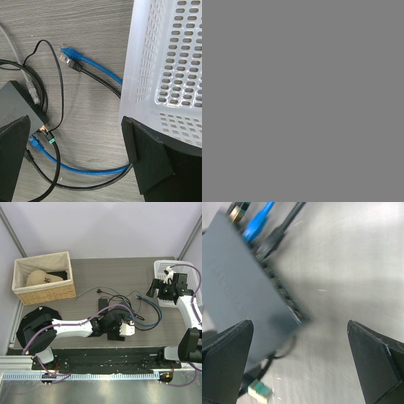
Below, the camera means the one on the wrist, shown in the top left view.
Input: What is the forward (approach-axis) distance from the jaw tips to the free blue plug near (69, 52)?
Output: About 15.1 cm.
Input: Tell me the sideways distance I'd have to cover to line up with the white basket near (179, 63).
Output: 14.6 cm right.
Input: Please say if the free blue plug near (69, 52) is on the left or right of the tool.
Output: Left.
